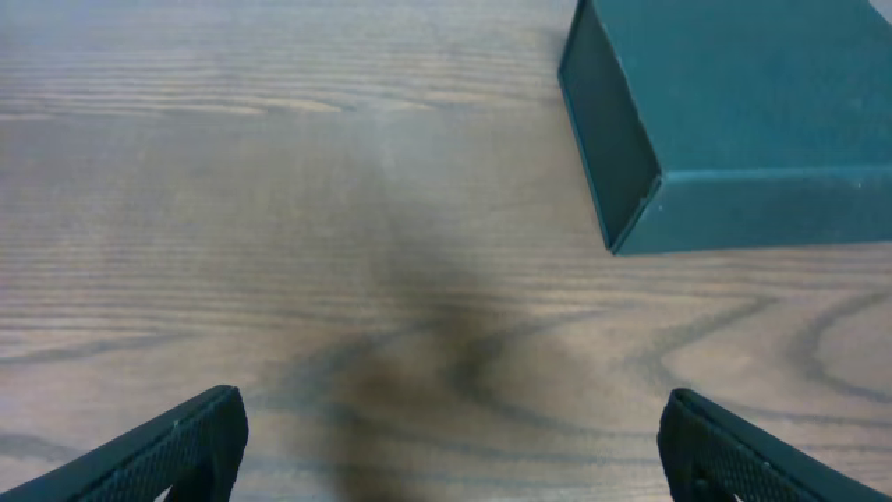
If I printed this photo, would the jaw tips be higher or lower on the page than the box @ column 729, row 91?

lower

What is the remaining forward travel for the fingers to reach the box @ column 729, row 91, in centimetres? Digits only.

20.9

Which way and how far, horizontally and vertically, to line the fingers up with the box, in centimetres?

right by 16.6 and up by 4.1

